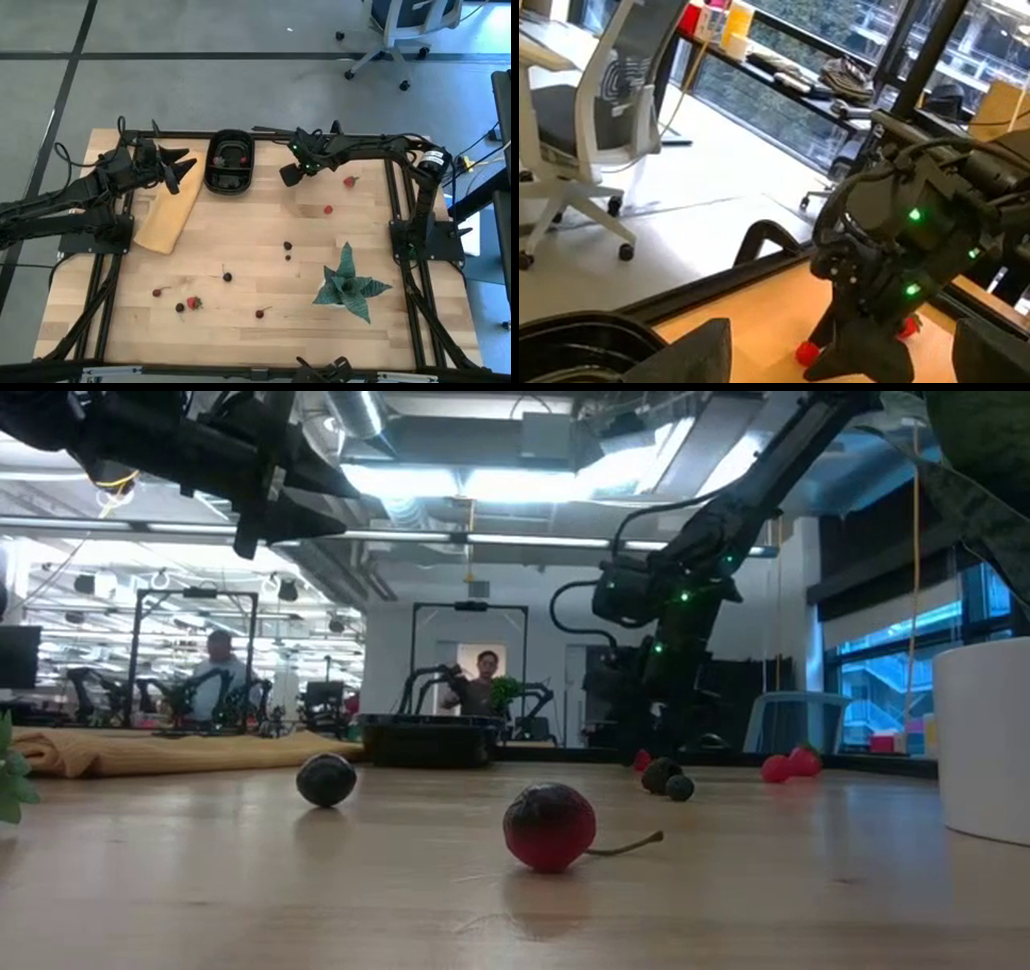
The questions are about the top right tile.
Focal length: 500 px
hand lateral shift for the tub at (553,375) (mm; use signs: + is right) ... -179
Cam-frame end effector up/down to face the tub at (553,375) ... down
